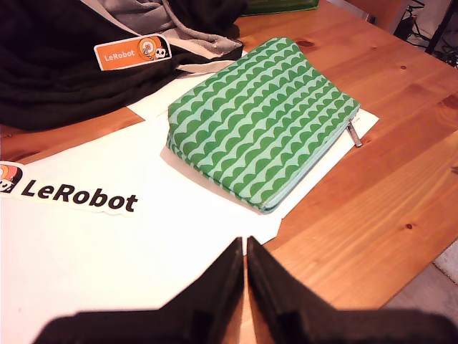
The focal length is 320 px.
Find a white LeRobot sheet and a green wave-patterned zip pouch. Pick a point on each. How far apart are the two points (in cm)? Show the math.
White LeRobot sheet: pixel (94, 244), depth: about 28.5 cm
Green wave-patterned zip pouch: pixel (265, 118), depth: about 34.0 cm
Difference in the image plane: about 19.6 cm
Depth difference = 34.0 - 28.5 = 5.5 cm
Total distance = sqrt(difference in the image plane^2 + depth difference^2) = sqrt(19.6^2 + 5.5^2) = 20.4 cm
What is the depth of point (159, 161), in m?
0.350
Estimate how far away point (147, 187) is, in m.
0.327
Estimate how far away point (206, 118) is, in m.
0.321
